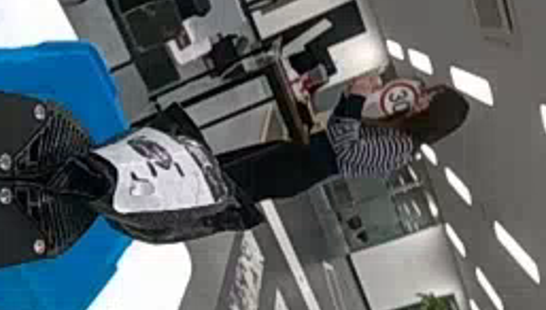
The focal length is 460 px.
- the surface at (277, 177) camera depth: 2043 mm
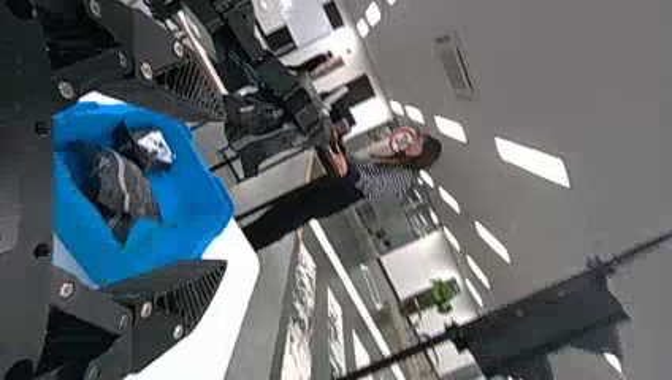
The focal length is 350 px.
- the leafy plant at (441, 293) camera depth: 7059 mm
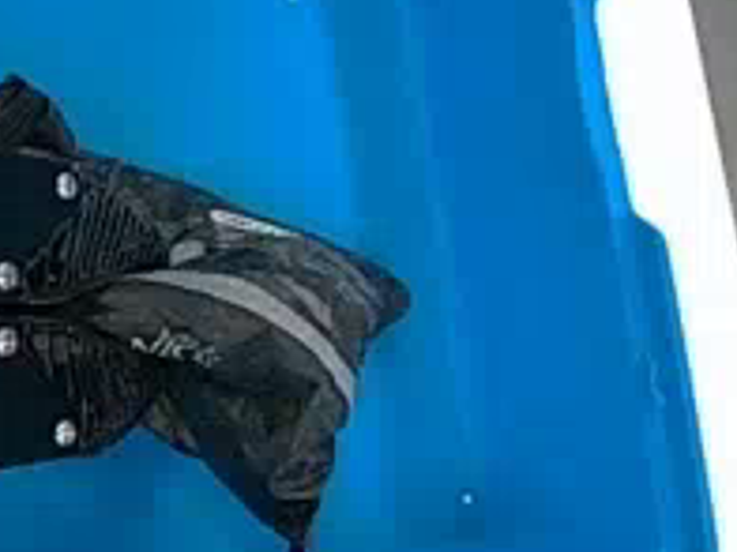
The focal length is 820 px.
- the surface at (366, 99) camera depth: 286 mm
